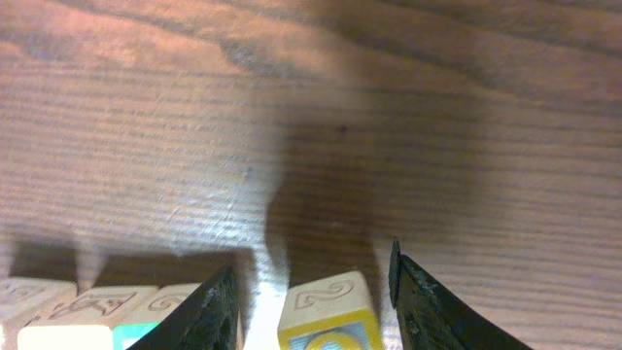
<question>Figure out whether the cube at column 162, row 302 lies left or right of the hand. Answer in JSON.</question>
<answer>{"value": "left"}</answer>
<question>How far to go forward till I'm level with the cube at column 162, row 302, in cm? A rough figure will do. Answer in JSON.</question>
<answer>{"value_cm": 1}</answer>
